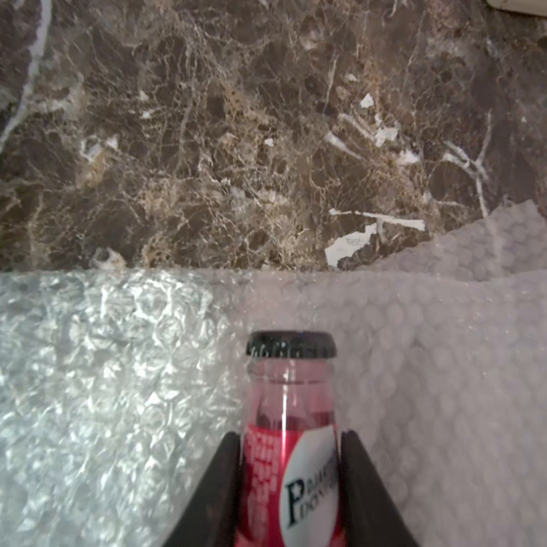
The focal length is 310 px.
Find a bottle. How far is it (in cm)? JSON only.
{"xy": [287, 511], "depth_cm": 7.3}
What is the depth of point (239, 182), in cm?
15.3
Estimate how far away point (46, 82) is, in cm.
14.3
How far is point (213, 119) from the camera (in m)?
0.158
